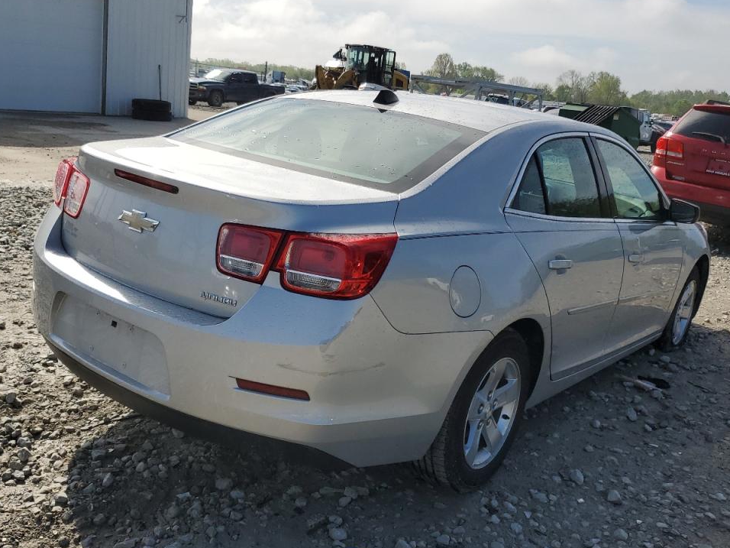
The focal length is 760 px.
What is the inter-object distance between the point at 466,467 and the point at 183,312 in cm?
140

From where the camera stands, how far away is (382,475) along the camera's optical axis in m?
3.43

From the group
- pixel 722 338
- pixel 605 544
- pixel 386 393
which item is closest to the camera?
pixel 386 393

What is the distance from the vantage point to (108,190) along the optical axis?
2970mm

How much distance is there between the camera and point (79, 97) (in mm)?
21754

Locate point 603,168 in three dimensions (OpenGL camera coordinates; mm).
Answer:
(1320, 584, -4272)

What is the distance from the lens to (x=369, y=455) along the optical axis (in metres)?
2.76

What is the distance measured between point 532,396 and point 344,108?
1682 millimetres

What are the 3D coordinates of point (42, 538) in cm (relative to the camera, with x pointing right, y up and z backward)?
(-117, -96, -270)

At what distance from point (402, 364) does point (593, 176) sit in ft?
6.55

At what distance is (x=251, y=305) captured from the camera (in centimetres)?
253

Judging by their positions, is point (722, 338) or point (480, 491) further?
point (722, 338)

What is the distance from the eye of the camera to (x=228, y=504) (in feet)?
9.99

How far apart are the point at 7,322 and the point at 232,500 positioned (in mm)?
2335

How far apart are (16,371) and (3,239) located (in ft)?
8.99

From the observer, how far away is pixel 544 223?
11.5ft

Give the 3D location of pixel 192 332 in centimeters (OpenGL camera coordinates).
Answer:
(-59, -20, -256)

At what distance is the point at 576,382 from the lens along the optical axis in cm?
414

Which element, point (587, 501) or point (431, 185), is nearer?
point (431, 185)

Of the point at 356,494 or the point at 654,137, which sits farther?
the point at 654,137

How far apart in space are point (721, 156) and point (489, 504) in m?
7.47

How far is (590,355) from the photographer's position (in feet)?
13.6

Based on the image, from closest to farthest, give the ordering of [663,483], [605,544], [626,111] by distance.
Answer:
[605,544] → [663,483] → [626,111]
